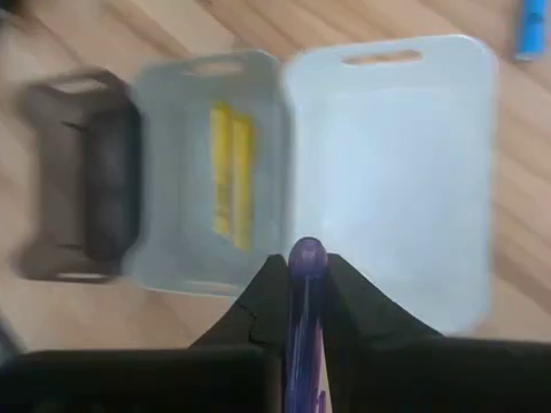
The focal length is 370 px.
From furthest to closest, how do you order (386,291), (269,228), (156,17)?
(156,17) > (269,228) > (386,291)

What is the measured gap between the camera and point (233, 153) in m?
0.376

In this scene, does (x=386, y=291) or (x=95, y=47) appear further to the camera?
(x=95, y=47)

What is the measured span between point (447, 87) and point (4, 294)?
22.72 inches

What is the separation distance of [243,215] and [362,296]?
0.294 metres

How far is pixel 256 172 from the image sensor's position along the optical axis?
36.9 cm

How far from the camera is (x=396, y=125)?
1.084 feet

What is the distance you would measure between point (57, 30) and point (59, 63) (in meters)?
0.043

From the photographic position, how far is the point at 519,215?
11.98 inches

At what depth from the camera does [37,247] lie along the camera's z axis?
38.2cm

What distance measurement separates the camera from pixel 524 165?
0.304 m

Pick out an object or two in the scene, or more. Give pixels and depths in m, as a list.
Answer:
- purple marker [307,286]: 0.096 m

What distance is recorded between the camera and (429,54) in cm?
27.0

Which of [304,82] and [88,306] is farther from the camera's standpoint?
[88,306]

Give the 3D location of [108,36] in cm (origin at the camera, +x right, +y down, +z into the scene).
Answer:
(-19.8, -20.2, 43.1)

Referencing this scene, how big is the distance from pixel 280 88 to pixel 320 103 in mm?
40

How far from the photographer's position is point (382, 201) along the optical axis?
1.092ft

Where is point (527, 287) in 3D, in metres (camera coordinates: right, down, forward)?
(0.202, 0.065, 0.302)
